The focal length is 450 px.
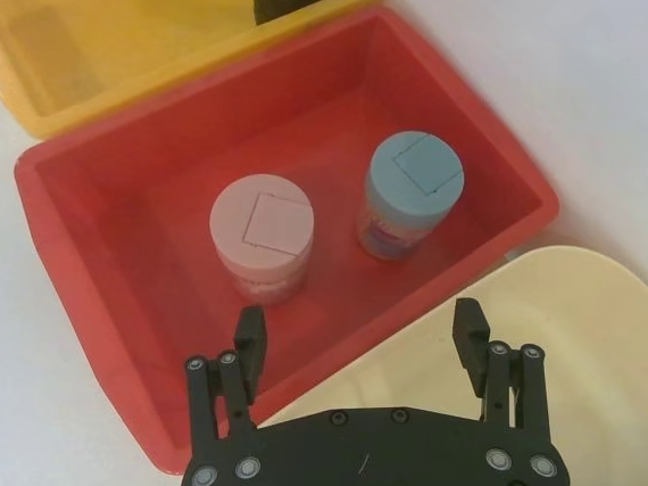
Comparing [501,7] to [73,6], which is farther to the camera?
[73,6]

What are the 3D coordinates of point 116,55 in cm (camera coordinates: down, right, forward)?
(-14.0, -15.5, 33.4)

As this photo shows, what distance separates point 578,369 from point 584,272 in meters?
0.08

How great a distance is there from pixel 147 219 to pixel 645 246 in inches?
11.37

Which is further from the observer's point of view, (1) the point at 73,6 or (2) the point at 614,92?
(1) the point at 73,6

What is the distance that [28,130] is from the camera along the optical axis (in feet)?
0.78

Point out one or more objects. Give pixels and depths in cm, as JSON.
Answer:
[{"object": "red bin", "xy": [454, 108], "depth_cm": 26.3}]

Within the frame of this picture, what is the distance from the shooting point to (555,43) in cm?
22.0

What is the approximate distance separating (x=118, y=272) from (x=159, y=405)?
0.362 ft

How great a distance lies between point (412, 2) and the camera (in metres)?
0.28

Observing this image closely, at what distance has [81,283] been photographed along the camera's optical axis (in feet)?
0.69

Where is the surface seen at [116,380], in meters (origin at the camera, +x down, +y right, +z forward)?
(0.059, -0.089, 0.197)

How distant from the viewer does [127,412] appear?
0.19m

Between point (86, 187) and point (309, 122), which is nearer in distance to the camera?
point (86, 187)

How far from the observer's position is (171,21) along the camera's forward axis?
13.72 inches

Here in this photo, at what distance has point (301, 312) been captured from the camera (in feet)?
0.91

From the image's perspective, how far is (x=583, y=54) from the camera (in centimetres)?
20.9

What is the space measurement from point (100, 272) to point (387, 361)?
0.548ft
